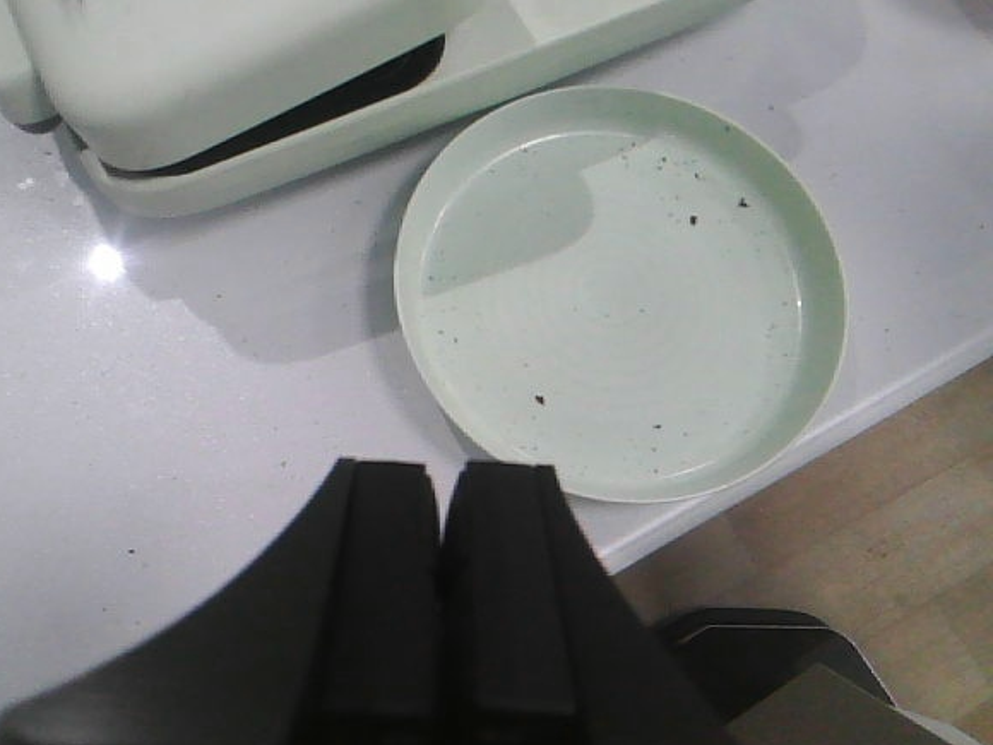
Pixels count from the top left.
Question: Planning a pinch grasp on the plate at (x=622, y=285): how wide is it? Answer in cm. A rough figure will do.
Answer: 19

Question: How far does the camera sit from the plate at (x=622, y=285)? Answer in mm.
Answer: 369

